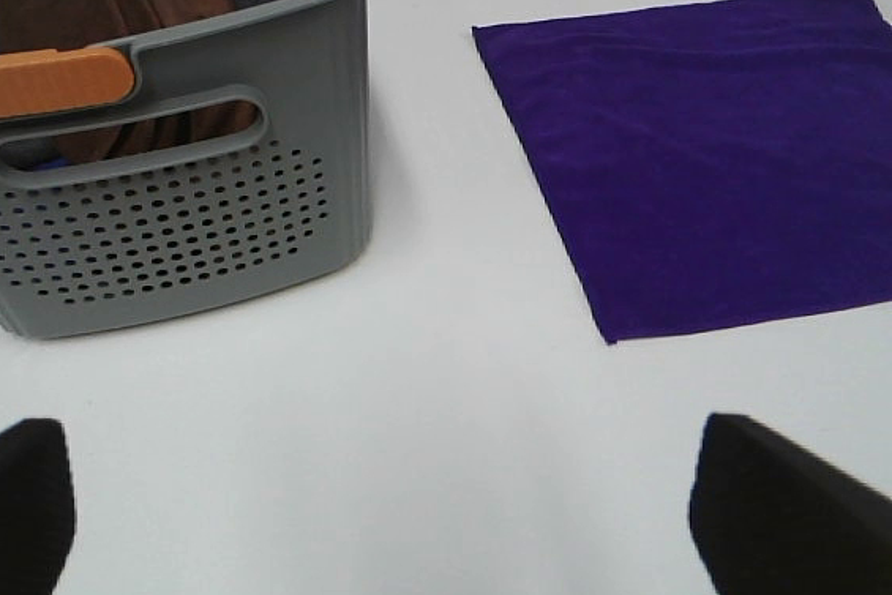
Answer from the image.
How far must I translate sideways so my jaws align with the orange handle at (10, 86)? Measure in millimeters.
left by 142 millimeters

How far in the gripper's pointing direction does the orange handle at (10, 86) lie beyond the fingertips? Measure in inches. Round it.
8 inches

